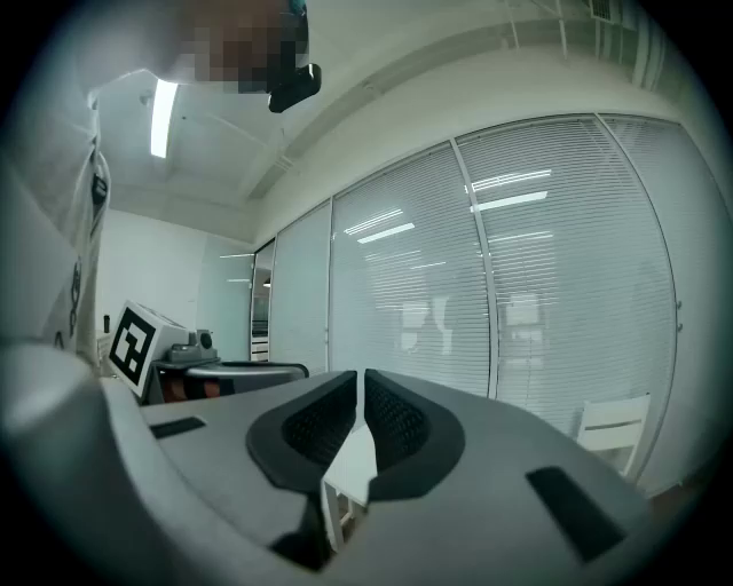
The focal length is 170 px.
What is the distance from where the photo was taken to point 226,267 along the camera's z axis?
2402 mm

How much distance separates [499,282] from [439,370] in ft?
1.75

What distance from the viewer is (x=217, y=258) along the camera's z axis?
7.555 feet

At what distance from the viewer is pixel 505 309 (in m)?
0.67

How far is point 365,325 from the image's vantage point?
1120mm

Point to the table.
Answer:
(351, 466)

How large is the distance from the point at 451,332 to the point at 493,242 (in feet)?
1.63

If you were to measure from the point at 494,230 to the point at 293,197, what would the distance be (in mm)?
2265

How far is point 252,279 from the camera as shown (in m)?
2.69

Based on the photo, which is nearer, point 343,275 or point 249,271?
point 343,275

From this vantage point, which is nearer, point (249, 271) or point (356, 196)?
point (356, 196)

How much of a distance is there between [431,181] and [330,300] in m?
1.11

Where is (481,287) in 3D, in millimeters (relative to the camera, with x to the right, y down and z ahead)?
(553, -9, 750)

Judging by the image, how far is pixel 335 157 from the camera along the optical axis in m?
1.62

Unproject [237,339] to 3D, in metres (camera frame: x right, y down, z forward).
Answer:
(-2.126, 0.816, 2.397)

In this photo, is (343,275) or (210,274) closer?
(343,275)

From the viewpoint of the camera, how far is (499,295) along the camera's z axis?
0.69 metres

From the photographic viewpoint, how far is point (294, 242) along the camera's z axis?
1830 millimetres
